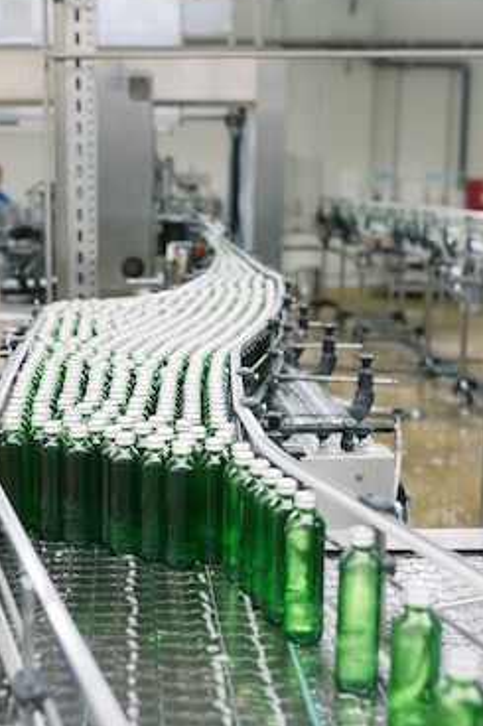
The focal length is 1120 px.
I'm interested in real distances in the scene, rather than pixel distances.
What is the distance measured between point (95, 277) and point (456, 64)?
34.3ft

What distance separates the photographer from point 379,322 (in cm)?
1055

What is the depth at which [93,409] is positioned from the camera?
200 centimetres

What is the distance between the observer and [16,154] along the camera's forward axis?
13197mm

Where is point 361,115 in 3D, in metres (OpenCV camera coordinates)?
(1.38, -2.84, 13.14)

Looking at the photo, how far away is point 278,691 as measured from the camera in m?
1.37

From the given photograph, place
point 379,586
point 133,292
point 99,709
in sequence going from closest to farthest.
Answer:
point 99,709 < point 379,586 < point 133,292

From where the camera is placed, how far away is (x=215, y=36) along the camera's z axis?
39.3ft

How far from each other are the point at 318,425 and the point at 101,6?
183 inches

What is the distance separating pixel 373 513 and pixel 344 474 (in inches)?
43.9

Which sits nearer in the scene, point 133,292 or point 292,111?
point 133,292

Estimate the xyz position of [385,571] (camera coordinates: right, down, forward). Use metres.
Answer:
(0.18, 0.26, 1.39)

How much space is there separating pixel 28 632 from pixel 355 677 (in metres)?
0.46

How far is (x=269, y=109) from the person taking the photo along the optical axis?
543 centimetres

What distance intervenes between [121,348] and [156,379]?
289 millimetres

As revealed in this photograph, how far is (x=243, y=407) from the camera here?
1.94 meters

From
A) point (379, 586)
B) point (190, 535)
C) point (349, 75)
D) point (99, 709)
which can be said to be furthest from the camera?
point (349, 75)

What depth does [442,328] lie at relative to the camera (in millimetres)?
11147

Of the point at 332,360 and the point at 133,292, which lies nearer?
the point at 332,360

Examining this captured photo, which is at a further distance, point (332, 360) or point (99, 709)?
point (332, 360)

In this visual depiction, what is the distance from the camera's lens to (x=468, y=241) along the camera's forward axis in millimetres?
7237

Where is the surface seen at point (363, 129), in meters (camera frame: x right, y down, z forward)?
(1.40, -2.69, 13.18)

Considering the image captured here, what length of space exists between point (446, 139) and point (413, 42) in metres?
1.17
